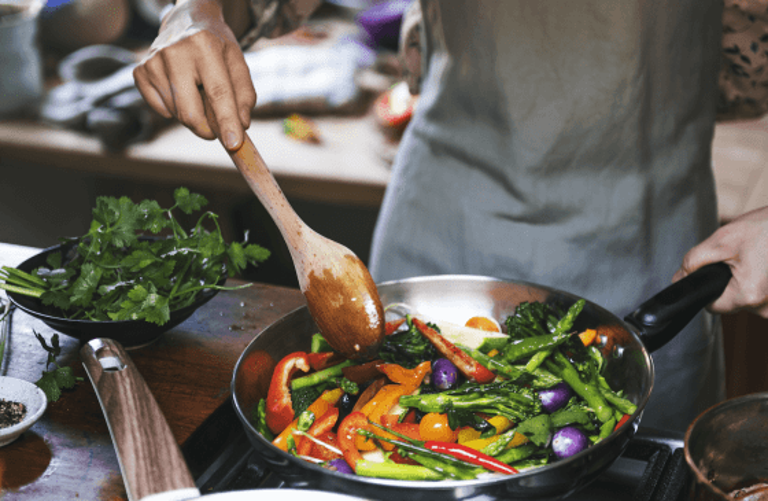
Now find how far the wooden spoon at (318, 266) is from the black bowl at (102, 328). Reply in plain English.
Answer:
A string stretched from the black bowl at (102, 328) to the wooden spoon at (318, 266) would measure 17.1 centimetres.
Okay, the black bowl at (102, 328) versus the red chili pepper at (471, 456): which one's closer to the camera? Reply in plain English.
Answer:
From the camera's viewpoint, the closer of the black bowl at (102, 328) and the red chili pepper at (471, 456) is the red chili pepper.
